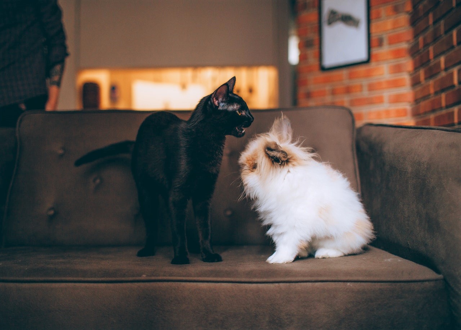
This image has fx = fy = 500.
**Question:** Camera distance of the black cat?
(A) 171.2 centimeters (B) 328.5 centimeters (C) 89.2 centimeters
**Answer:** C

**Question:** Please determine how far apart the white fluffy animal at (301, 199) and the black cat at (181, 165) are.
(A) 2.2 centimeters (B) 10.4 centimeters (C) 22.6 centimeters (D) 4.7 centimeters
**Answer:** C

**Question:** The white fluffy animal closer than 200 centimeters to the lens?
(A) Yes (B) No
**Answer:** A

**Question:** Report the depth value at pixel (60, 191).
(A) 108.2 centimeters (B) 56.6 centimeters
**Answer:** A

